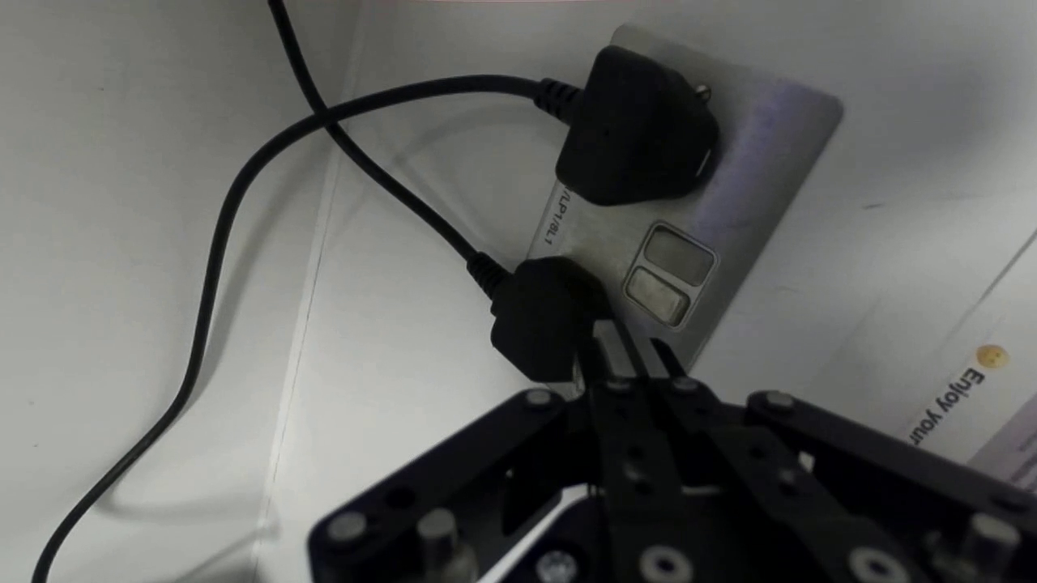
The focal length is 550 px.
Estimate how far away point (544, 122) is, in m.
0.24
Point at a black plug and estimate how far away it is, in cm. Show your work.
Location: (642, 136)
Edge pixels: (606, 48), (652, 199)
Apparent size = sqrt((652 - 606)**2 + (199 - 48)**2) = 158 px
Real size ~ 5.2 cm
Distance = focal length * real size / apparent size = 550 * 5.2 / 158 = 18.1 cm
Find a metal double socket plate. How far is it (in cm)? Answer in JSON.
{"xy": [671, 252], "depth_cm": 20.2}
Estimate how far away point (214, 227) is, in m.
0.32
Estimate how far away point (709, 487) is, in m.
0.10
